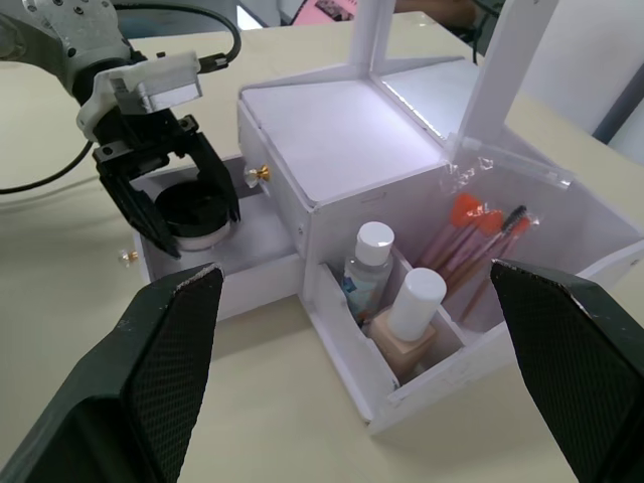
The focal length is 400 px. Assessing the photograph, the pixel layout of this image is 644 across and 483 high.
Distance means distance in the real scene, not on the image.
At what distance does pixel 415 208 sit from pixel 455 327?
9.5cm

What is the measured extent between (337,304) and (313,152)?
4.44 inches

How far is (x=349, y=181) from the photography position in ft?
0.90

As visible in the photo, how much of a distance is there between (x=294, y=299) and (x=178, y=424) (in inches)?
10.93

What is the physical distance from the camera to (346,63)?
0.38 metres

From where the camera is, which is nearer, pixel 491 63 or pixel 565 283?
pixel 565 283

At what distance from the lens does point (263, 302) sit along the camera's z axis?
33.2 cm

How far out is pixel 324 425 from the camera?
0.924 ft

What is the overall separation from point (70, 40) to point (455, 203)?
0.29 m

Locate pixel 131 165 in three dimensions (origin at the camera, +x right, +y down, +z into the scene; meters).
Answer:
(-0.137, -0.051, 0.277)

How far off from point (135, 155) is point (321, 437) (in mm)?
236

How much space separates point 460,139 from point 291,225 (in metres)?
0.14

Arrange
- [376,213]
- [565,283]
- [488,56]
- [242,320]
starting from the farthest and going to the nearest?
[242,320]
[376,213]
[488,56]
[565,283]

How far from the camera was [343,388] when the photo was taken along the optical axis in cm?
30.0

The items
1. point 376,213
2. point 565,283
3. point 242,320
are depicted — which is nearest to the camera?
point 565,283

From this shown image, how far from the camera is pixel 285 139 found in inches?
11.93

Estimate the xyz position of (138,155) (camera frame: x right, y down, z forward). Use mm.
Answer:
(-132, -58, 276)

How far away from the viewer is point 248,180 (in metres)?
0.32

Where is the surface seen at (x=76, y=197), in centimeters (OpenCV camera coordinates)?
(-25.5, -4.1, 40.1)

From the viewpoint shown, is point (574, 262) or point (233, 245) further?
point (233, 245)

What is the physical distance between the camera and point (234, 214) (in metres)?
0.35

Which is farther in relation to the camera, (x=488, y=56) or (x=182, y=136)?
(x=182, y=136)

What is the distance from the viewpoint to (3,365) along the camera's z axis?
0.940 ft
